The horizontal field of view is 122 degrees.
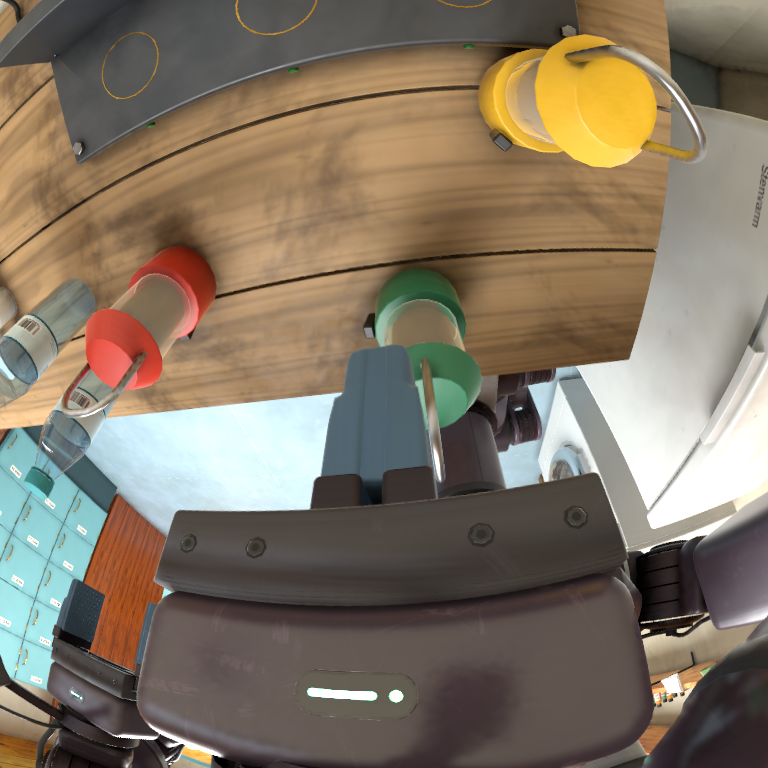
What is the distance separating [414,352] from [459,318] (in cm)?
9.0

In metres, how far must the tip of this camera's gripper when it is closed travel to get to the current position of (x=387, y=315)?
0.176

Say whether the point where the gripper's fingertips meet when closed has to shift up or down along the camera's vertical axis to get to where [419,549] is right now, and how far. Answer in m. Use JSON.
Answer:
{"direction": "down", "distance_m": 0.027}

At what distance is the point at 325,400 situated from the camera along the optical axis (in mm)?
1599

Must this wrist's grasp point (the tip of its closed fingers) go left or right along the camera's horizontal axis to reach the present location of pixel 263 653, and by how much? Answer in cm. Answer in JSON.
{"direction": "left", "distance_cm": 2.1}

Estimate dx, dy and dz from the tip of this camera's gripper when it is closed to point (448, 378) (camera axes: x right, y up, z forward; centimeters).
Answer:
(3.9, 0.5, 9.4)

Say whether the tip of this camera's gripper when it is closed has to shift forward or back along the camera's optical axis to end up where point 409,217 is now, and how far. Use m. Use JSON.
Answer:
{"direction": "forward", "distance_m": 0.152}

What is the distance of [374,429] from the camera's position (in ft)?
0.301

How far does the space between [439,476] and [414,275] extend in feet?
0.584

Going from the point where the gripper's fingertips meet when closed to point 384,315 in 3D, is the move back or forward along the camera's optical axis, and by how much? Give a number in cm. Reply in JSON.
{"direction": "forward", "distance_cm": 16.6}

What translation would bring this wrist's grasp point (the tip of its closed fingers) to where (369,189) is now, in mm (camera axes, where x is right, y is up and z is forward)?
(-13, 161, 135)

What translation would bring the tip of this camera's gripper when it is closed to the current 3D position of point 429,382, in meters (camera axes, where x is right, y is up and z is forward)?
(0.025, 0.002, 0.078)

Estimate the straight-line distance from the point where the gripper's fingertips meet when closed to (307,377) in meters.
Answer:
0.285

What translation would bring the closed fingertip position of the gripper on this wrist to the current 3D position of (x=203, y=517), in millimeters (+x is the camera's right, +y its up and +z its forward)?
(-42, -29, -61)

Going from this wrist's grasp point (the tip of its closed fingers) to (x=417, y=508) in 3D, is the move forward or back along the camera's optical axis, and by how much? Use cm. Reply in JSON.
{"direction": "back", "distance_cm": 6.7}

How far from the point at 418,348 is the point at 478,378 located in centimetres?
4.9

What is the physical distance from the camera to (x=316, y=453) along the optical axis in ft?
6.100

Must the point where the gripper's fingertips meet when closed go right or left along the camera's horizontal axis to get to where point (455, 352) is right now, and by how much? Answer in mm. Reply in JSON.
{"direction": "right", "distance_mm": 45}

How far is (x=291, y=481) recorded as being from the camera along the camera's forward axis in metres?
2.050

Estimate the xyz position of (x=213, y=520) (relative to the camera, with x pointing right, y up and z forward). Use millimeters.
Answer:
(-38, -30, 70)
